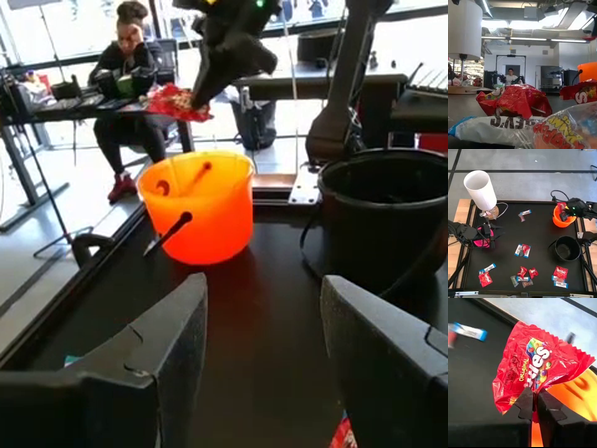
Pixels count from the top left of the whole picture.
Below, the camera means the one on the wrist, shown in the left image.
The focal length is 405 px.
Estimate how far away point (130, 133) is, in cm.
262.9
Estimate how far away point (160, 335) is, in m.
0.072
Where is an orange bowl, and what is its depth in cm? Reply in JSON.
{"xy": [197, 208], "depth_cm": 54.6}
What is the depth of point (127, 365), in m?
0.062
